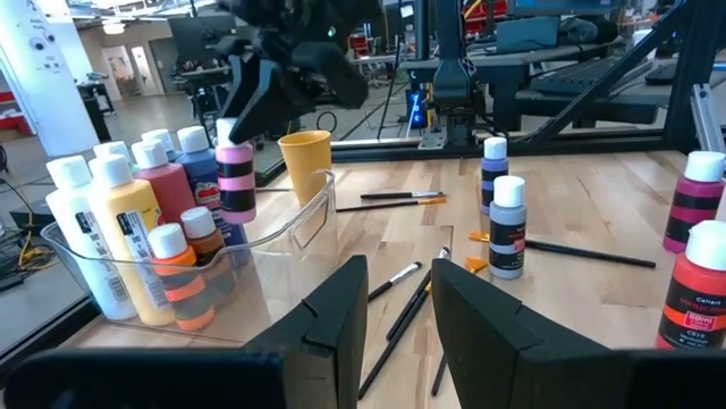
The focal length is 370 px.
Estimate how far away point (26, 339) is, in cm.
34.8
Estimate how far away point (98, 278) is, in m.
0.349
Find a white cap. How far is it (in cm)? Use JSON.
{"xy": [707, 240], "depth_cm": 22.8}
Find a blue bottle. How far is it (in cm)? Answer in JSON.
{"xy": [495, 164], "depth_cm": 45.3}
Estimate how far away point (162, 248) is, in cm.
32.3
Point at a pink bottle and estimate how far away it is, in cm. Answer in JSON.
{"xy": [165, 175], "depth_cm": 35.2}
